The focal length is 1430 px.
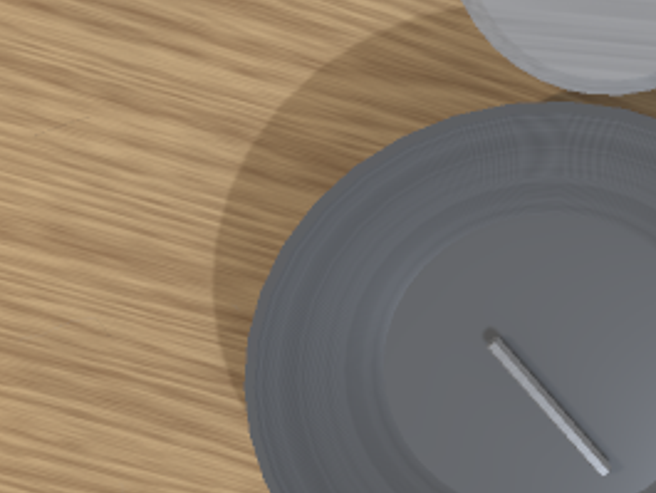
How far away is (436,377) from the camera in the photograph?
0.439 meters

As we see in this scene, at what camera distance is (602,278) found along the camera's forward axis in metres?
0.421

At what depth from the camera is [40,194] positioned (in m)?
0.441

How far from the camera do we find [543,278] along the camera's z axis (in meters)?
0.424

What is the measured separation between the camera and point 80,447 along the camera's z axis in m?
0.468

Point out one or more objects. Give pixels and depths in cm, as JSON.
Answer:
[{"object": "plate", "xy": [607, 323], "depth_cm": 42.6}]
